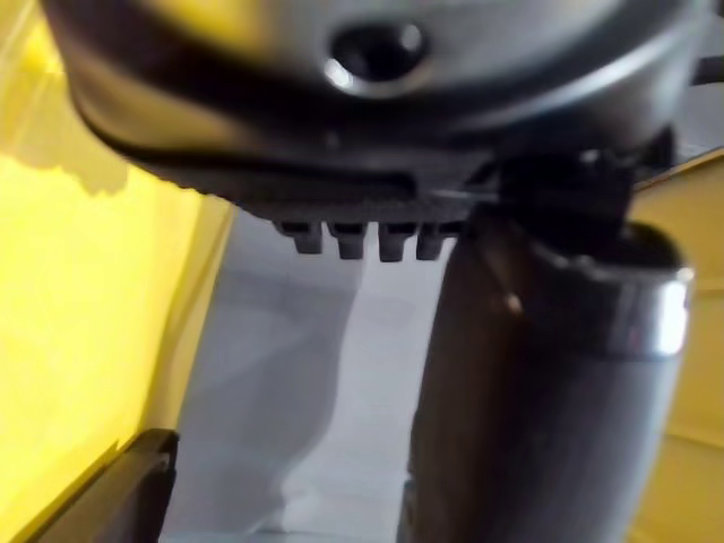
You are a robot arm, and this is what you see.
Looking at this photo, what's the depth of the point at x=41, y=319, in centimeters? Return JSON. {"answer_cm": 17}
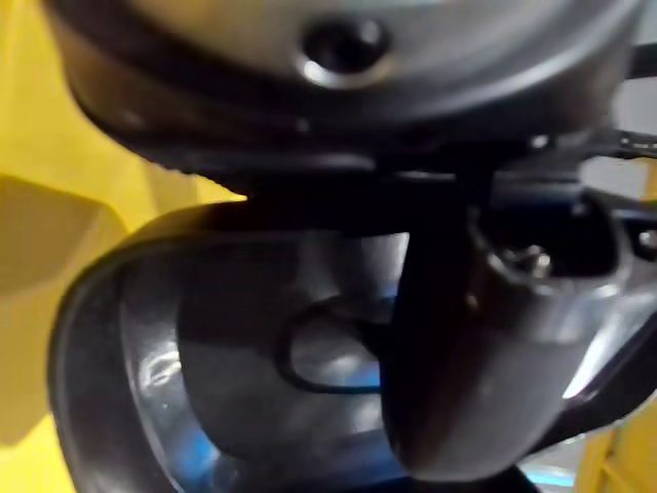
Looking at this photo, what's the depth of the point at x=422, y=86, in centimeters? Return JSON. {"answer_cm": 5}
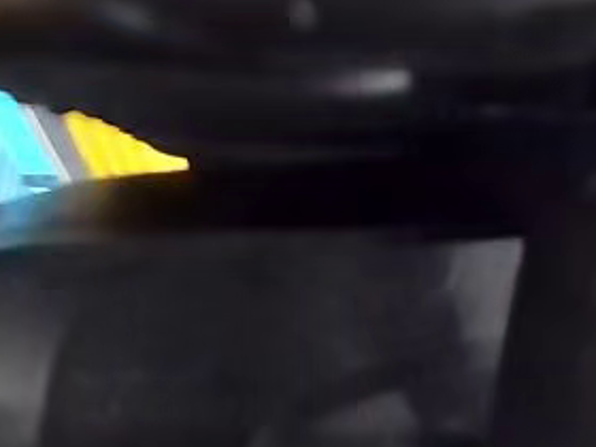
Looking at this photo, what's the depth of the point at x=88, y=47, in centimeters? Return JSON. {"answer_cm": 6}
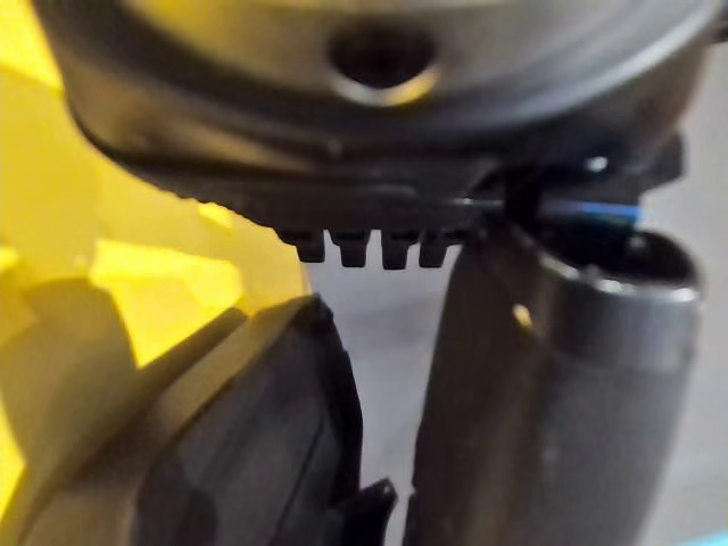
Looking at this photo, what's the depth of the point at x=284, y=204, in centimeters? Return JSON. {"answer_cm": 6}
